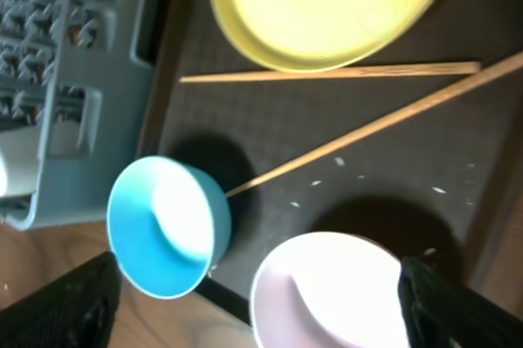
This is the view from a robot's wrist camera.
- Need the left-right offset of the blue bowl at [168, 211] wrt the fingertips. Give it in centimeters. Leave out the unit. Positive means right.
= -8.6
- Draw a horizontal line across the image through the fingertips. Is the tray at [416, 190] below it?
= No
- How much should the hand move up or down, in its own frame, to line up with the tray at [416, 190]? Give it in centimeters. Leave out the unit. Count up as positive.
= -4.5
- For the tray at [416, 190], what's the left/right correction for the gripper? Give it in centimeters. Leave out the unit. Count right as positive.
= 11.1
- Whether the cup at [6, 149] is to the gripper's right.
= No
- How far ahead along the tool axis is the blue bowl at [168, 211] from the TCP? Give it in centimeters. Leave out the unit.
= 21.0
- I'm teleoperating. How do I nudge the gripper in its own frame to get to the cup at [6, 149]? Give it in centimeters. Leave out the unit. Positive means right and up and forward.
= -22.1, -4.3, 19.9
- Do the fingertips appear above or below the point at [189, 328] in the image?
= Above
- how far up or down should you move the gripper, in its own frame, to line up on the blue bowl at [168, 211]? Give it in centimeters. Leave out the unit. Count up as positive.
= -11.4
